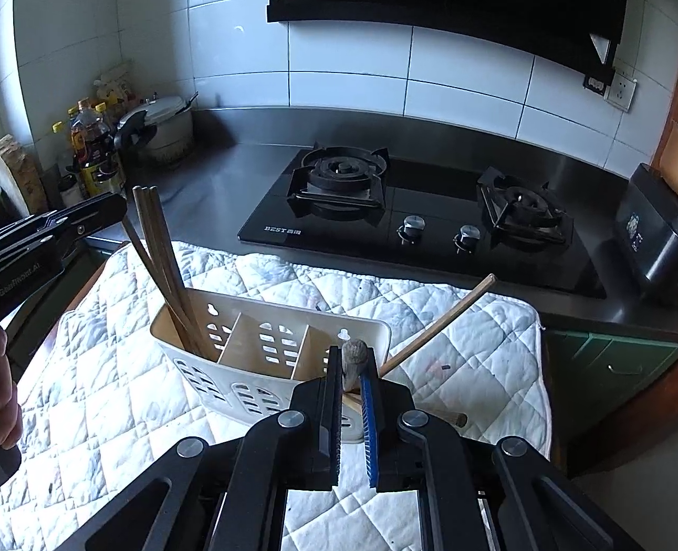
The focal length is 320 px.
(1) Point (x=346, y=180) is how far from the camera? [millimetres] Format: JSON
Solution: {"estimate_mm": 657}
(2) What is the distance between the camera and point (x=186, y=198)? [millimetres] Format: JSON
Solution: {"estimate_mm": 694}
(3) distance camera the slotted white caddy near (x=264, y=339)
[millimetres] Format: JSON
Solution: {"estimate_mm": 294}
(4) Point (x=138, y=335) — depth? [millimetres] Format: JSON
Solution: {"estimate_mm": 398}
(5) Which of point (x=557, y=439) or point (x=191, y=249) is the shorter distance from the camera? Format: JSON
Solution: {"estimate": "point (x=557, y=439)"}
